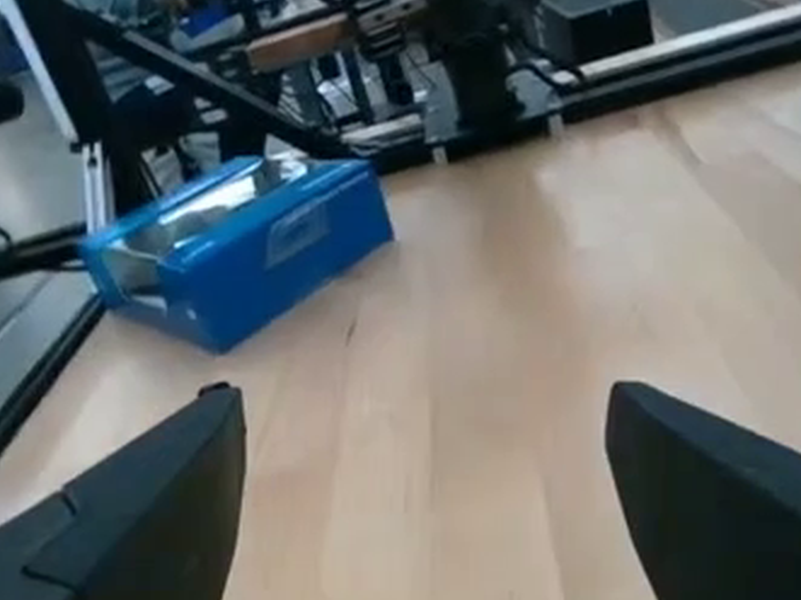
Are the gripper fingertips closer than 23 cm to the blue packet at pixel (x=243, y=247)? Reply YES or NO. NO
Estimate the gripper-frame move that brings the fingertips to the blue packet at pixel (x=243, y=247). left: 9.2 cm; down: 9.8 cm; forward: 39.6 cm
